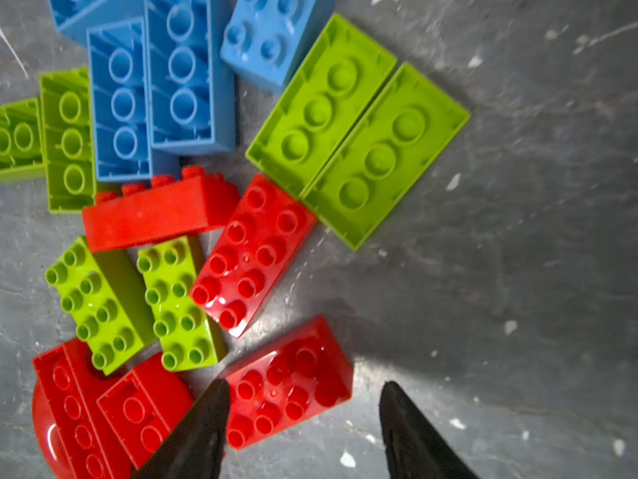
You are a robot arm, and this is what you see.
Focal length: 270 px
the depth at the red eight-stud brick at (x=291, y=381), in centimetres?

~11.5 centimetres

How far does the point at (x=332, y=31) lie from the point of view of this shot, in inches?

~4.4 inches

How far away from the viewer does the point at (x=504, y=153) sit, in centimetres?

~11.3 centimetres

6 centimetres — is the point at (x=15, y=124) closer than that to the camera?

No

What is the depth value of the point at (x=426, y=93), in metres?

~0.107 metres

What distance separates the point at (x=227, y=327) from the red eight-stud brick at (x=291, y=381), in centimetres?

~3.5 centimetres

